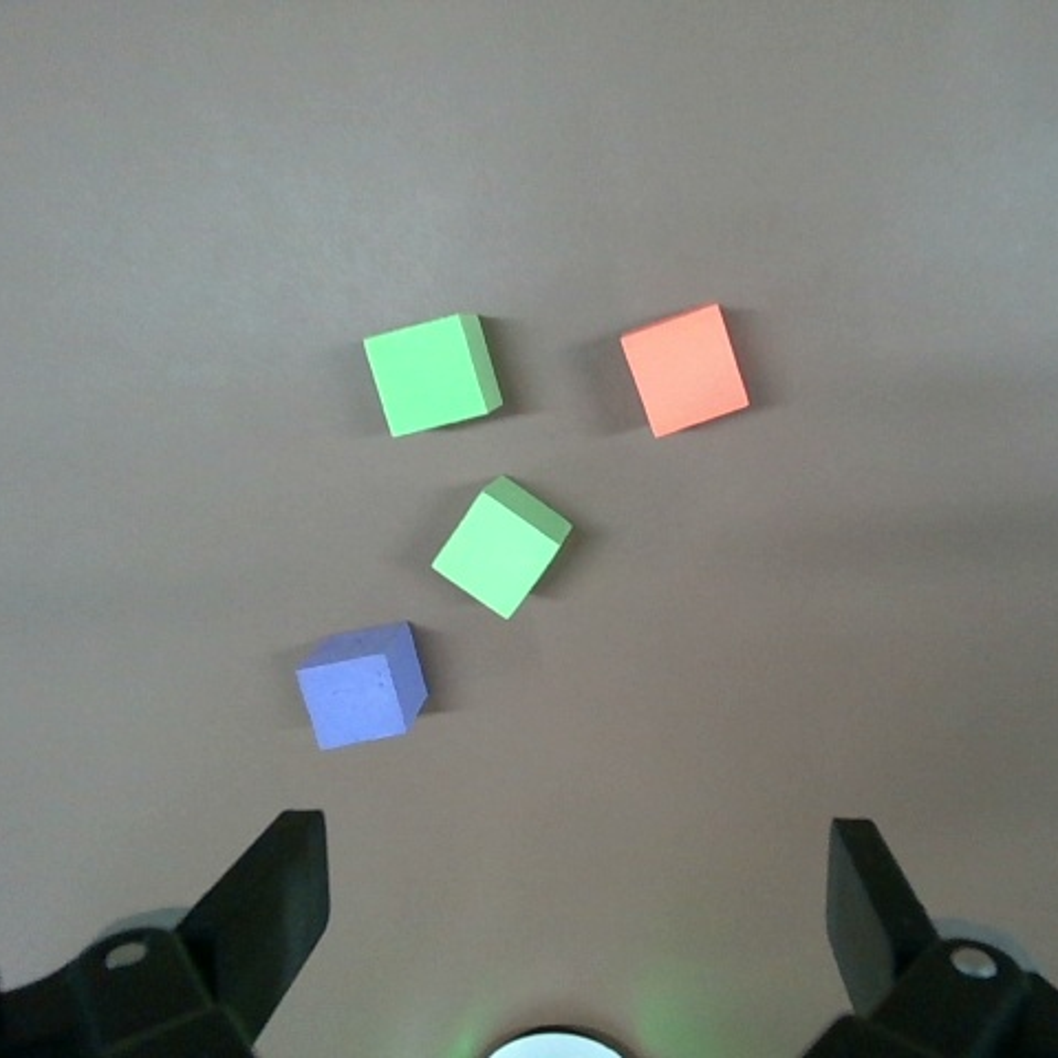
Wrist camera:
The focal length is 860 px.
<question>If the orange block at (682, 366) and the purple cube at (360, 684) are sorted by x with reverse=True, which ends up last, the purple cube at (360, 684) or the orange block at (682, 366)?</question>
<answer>The purple cube.</answer>
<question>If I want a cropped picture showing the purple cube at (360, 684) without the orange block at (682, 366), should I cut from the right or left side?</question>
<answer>Right.</answer>
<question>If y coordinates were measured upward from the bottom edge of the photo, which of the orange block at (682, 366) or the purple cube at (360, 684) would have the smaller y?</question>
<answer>The purple cube.</answer>
